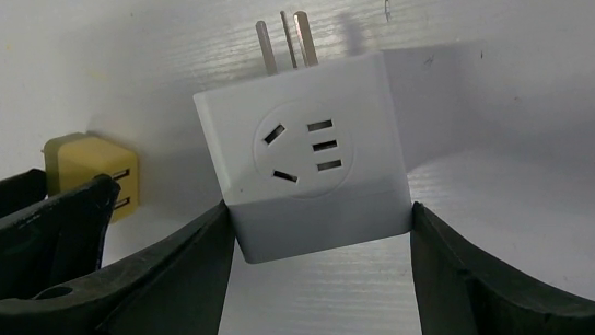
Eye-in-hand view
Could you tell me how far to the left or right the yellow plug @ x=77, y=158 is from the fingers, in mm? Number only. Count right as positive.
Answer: -135
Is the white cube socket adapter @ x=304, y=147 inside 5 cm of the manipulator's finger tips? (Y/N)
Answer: Y.
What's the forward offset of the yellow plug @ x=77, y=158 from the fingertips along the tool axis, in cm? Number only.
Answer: 6.5
